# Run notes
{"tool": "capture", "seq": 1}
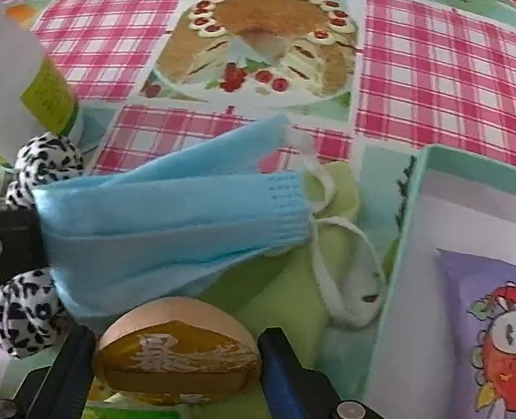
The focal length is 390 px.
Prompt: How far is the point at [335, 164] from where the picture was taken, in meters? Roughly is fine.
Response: 0.17

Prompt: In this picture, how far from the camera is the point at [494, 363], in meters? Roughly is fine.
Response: 0.11

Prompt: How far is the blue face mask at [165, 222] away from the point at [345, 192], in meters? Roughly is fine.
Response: 0.08

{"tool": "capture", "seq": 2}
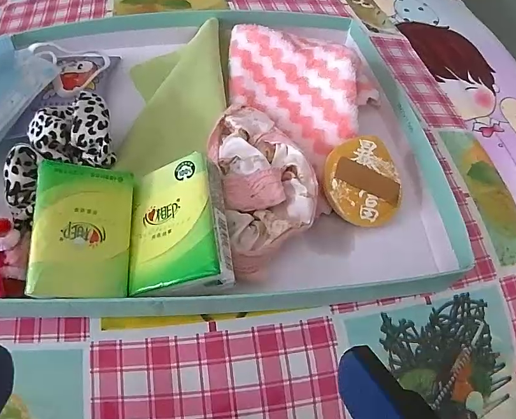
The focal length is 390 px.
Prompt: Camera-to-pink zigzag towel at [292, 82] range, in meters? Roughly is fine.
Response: 0.24

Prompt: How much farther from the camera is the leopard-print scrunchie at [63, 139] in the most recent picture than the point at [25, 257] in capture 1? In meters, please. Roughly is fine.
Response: 0.09

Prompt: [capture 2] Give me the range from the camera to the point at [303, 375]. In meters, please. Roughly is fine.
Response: 0.18

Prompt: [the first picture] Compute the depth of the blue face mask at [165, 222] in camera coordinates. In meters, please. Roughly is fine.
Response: 0.11

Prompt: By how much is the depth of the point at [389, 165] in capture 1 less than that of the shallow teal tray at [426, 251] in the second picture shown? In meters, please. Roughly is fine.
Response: 0.05

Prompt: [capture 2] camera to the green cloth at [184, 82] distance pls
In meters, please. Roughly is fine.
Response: 0.24

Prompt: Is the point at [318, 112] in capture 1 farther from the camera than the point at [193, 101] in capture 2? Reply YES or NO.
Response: NO

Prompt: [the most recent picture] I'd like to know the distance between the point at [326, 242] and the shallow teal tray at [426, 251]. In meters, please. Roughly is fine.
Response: 0.06

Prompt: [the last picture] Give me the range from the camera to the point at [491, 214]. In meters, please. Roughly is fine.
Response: 0.25

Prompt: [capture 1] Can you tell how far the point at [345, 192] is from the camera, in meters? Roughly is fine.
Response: 0.16

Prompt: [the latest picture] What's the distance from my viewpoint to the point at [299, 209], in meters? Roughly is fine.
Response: 0.20

